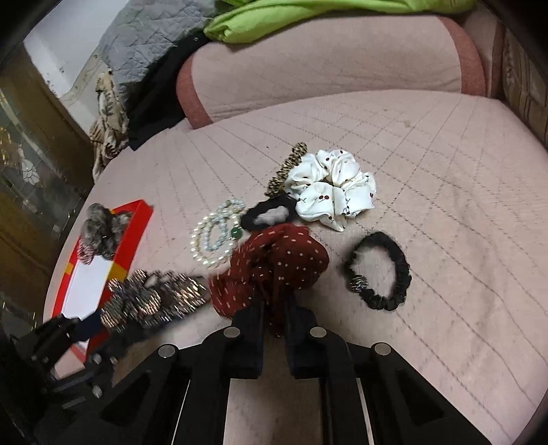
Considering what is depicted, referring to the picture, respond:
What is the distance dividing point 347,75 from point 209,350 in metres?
0.476

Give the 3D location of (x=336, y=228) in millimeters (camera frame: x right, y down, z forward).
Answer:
(56, -7, 172)

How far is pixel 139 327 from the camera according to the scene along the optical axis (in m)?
0.121

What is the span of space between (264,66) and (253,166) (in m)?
0.276

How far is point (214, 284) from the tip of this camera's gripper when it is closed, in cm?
3.9

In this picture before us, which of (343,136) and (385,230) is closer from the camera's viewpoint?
(385,230)

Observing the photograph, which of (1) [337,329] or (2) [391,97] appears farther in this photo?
(2) [391,97]

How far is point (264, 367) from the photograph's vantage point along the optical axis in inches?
5.33

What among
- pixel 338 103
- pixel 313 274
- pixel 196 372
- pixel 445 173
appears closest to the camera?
pixel 196 372

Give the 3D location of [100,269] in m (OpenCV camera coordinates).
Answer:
(-0.295, 0.057, 0.274)

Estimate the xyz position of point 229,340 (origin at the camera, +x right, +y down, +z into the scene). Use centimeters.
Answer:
(-1.6, 4.1, 7.5)

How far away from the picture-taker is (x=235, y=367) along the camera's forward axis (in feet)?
0.220

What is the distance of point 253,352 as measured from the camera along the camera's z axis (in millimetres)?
73

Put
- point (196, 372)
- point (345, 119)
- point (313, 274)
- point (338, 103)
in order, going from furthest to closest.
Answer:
point (338, 103) → point (345, 119) → point (313, 274) → point (196, 372)

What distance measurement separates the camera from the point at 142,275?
0.445ft

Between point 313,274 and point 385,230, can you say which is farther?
point 385,230

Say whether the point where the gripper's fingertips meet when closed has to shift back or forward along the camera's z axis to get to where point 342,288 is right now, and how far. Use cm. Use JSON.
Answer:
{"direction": "forward", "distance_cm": 2.0}

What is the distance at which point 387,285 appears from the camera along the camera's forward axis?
136mm

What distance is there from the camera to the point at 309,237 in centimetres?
13.7

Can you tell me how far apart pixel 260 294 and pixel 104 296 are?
0.763 feet

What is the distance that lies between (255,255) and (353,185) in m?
0.101

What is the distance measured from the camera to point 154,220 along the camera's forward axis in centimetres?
29.1

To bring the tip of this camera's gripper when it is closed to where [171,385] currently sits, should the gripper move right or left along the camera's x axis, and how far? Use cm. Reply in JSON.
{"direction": "left", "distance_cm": 3.5}

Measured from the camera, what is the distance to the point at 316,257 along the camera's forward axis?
0.132 metres

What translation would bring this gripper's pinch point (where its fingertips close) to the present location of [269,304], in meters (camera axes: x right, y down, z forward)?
(-0.002, 0.002, -0.013)

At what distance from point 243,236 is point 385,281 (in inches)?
5.45

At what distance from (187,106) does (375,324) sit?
60.1cm
